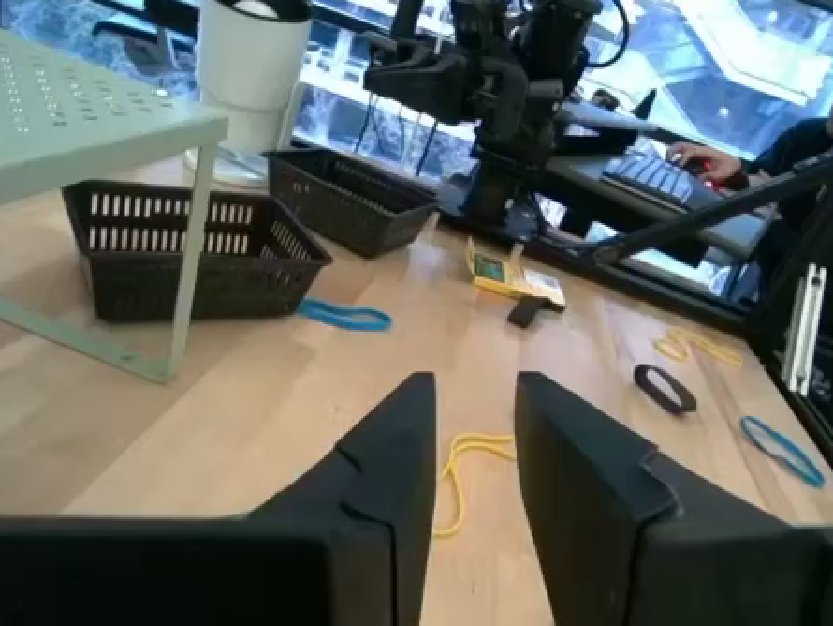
<question>Relative to the gripper, how far over to the left or right is the black basket at (x=264, y=259) in centimeters?</question>
<answer>For the fingers to line up with the black basket at (x=264, y=259), the hand should shift 11.0 cm to the left.</answer>
